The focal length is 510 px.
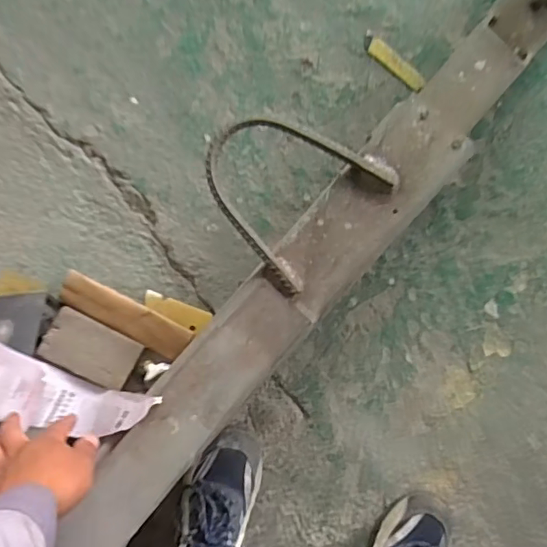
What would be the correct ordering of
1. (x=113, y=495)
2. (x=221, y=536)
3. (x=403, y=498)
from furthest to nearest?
1. (x=403, y=498)
2. (x=221, y=536)
3. (x=113, y=495)

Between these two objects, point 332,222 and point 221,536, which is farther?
point 221,536

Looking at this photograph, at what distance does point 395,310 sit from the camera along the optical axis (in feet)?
2.459

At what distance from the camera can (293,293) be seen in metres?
0.607

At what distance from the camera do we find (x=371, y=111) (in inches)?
27.73

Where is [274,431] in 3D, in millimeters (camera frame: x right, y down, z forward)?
(1, 234, 762)

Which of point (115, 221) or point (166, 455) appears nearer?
point (166, 455)

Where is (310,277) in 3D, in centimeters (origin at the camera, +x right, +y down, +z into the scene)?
(4.5, 0.5, 61.6)

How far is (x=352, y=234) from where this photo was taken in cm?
61.5

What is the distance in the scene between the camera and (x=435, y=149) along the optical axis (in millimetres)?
599

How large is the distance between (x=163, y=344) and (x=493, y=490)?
531 mm

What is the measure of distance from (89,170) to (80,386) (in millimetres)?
303

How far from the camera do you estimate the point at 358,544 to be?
2.553 ft

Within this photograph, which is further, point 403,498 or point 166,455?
point 403,498

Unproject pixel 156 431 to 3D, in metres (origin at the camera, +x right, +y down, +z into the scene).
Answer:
(-0.133, 0.181, 0.587)

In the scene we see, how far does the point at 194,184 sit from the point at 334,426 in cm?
40.6

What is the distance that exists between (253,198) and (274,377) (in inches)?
10.26

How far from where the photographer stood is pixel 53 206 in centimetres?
73.7

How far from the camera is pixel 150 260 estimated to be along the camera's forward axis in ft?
2.418

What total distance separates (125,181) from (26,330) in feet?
0.799

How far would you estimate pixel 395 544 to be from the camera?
2.366ft

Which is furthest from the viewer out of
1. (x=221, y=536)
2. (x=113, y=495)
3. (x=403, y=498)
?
(x=403, y=498)

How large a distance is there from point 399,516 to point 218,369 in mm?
365
